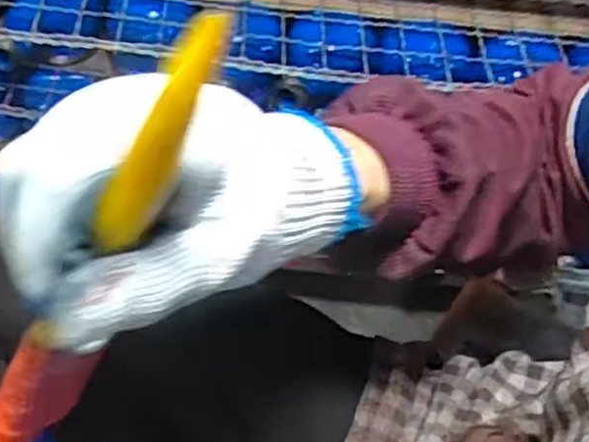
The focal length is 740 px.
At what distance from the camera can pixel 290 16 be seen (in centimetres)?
69.9

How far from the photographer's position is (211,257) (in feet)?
0.764

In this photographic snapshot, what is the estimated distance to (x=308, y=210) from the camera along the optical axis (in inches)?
10.90

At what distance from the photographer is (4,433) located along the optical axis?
245 millimetres

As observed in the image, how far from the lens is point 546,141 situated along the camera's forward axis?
0.389 meters

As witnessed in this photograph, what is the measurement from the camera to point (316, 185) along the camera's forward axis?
0.281 metres

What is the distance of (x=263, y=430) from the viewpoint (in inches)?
17.98

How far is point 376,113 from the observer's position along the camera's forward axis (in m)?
0.355

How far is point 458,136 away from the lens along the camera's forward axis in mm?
337
